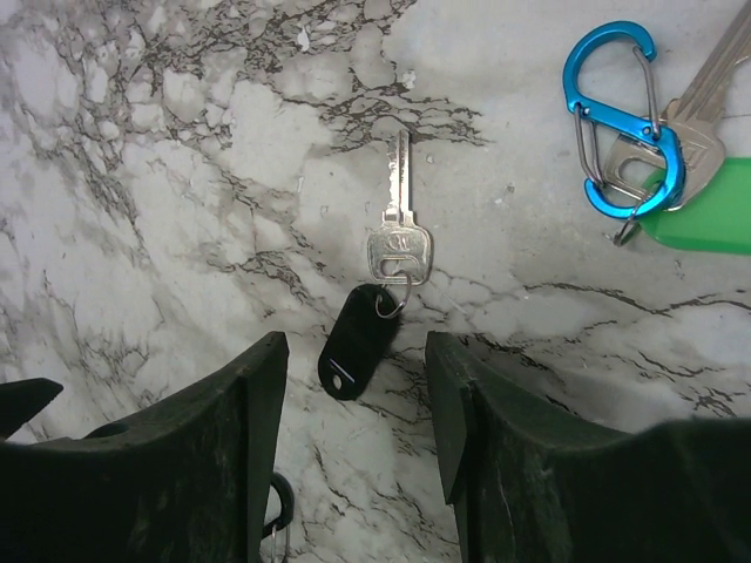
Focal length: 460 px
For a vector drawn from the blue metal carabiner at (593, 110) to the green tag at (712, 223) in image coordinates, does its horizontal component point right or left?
Right
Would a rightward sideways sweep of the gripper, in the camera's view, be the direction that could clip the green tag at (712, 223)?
Yes
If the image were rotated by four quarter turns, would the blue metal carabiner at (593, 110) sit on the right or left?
Right
